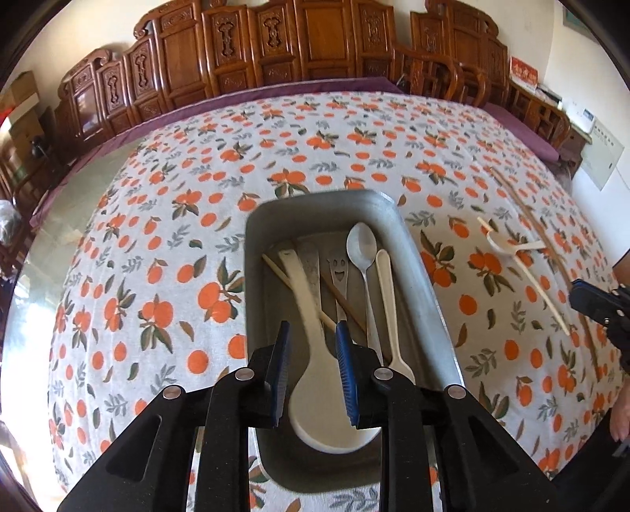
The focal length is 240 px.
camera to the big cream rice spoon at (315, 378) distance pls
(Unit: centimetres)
Looks like 13.8 cm.
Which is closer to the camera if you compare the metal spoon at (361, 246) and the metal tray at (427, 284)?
The metal tray is in front.
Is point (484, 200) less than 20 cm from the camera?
no
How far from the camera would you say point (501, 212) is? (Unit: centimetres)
I'd estimate 25.7 cm.
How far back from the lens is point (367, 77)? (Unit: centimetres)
The camera is 90.1 cm from point (367, 77).
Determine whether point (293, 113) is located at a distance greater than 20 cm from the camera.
yes
